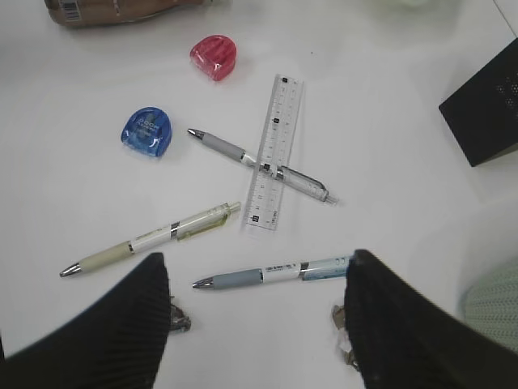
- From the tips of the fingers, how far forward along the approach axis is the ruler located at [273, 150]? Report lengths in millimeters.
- 240 millimeters
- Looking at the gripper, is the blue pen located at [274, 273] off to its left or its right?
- Right
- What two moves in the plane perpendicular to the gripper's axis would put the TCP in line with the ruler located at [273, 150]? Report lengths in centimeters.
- Right: 1.9 centimeters / down: 5.2 centimeters
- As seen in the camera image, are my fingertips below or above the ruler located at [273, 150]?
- Below
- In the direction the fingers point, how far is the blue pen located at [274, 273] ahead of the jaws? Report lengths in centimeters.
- 16.3 centimeters
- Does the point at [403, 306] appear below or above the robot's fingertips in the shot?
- Below
